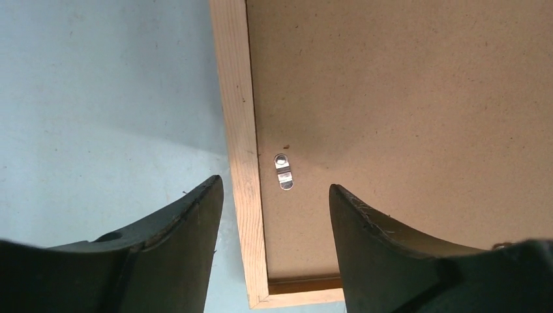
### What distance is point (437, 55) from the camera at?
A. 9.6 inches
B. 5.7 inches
B

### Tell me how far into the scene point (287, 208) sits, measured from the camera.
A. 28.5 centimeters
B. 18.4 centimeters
B

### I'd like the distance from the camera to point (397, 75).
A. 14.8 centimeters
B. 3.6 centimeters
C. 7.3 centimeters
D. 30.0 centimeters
A

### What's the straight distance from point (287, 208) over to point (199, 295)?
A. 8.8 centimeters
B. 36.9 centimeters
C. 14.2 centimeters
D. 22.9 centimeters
A

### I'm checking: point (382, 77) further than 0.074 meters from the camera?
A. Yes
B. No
A

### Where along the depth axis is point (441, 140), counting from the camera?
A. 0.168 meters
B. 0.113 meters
A

